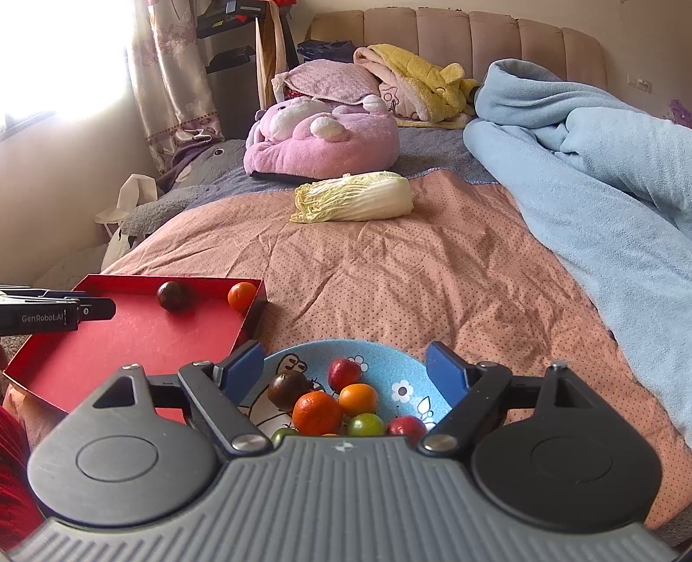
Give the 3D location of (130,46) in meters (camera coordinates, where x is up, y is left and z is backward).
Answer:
(1.115, 1.067, -1.041)

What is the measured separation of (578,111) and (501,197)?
246mm

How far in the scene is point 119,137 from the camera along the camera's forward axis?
1.204 m

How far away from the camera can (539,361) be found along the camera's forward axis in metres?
0.270

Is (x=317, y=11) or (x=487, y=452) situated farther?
(x=317, y=11)

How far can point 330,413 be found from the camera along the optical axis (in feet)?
0.774

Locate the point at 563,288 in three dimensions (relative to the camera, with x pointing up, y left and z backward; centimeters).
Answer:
(-2.4, -28.5, -35.3)

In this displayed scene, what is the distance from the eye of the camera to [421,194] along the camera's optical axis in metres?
0.569

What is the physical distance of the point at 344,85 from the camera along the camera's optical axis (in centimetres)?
113.1

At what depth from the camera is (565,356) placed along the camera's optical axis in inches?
10.74

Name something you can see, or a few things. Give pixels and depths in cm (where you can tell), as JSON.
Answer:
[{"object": "blue patterned bowl", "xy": [407, 367], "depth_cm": 27.9}, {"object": "blue blanket", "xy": [605, 181]}, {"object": "big orange fruit", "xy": [317, 411], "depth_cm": 23.4}, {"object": "napa cabbage", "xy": [352, 196], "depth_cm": 50.8}, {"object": "pink dotted cover", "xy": [389, 281], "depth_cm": 39.2}]

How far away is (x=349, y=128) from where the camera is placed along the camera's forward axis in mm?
607

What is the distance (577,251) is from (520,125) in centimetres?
49.3

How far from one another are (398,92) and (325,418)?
1188mm

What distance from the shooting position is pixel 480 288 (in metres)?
0.355

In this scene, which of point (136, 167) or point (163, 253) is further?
point (136, 167)

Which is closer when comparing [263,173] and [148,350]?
[148,350]

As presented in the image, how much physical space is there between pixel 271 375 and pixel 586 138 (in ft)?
1.844
